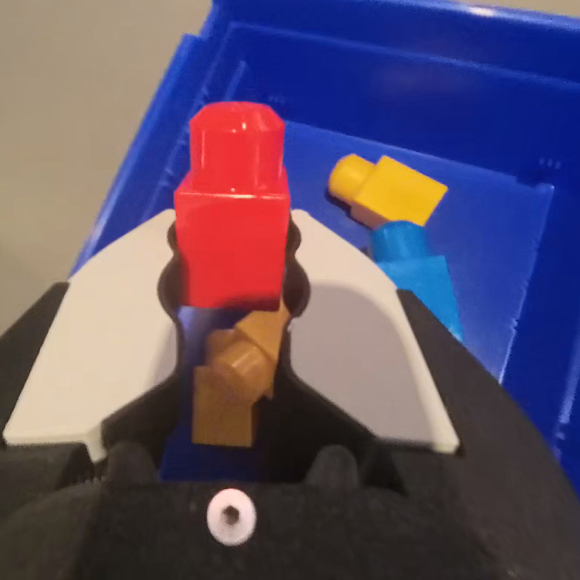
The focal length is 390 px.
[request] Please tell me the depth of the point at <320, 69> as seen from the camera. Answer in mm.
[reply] Roughly 207 millimeters.
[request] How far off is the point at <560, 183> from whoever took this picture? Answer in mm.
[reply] Roughly 239 millimeters.
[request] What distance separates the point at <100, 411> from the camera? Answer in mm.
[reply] Roughly 64 millimeters.
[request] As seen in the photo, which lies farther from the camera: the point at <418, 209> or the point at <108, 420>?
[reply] The point at <418, 209>.
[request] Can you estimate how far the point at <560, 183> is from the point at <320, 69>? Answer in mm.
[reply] Roughly 149 millimeters.
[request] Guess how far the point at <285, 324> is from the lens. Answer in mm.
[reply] Roughly 215 millimeters.
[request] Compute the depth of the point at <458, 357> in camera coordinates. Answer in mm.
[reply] Roughly 84 millimeters.
